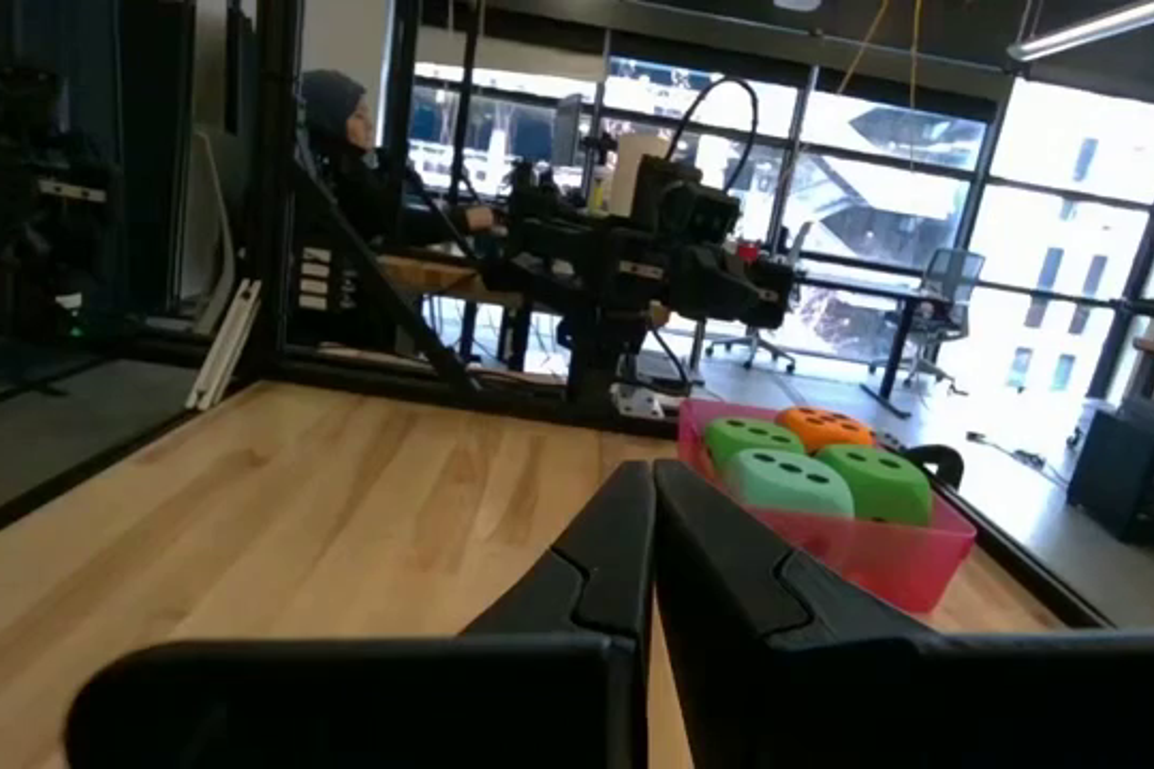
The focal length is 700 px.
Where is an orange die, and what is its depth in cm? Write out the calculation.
Pixel: (823, 428)
Edges: (784, 426), (875, 439)
Size in pixels = √((875 − 784)² + (439 − 426)²) = 92 px
Real size ≈ 8.0 cm
Depth = focal length × real size ÷ size in pixels = 700 × 8.0 ÷ 92 = 60.9 cm
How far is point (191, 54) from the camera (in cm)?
354.0
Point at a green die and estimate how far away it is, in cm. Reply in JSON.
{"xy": [734, 434], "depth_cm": 57.2}
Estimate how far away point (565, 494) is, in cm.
60.3
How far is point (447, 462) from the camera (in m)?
0.63
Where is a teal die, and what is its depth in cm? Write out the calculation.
Pixel: (776, 479)
Edges: (723, 472), (850, 489)
Size in pixels = √((850 − 723)² + (489 − 472)²) = 128 px
Real size ≈ 8.9 cm
Depth = focal length × real size ÷ size in pixels = 700 × 8.9 ÷ 128 = 48.7 cm
